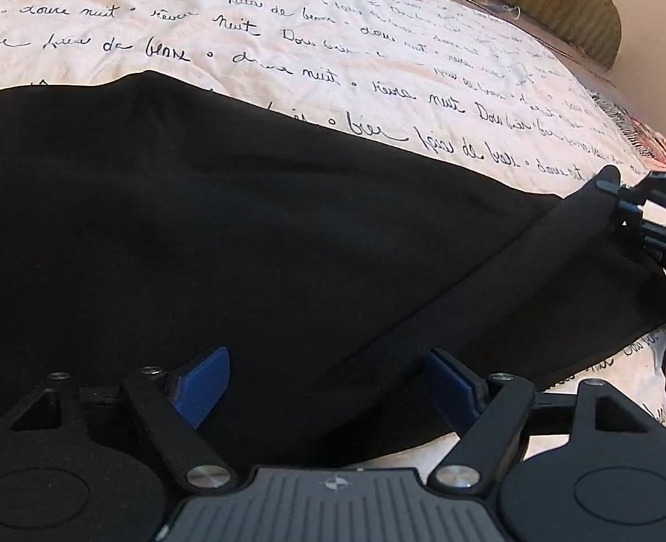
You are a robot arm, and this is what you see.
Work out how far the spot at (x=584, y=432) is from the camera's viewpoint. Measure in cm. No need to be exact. 7
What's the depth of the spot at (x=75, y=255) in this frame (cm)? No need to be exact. 16
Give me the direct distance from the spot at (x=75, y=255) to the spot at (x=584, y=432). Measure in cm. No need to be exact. 18
